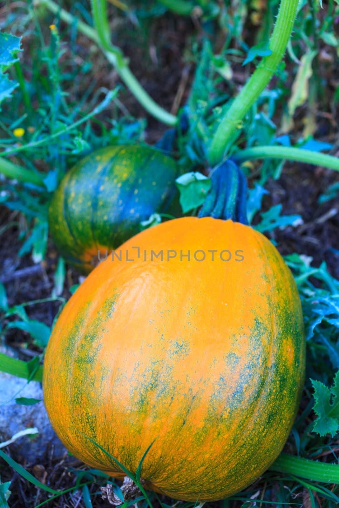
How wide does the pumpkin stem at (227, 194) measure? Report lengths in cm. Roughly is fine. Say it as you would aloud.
four centimetres
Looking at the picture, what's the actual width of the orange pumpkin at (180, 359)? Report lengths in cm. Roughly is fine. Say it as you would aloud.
twenty-six centimetres
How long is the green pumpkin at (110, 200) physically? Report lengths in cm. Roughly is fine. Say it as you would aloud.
seventeen centimetres
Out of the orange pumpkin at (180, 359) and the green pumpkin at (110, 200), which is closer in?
the orange pumpkin
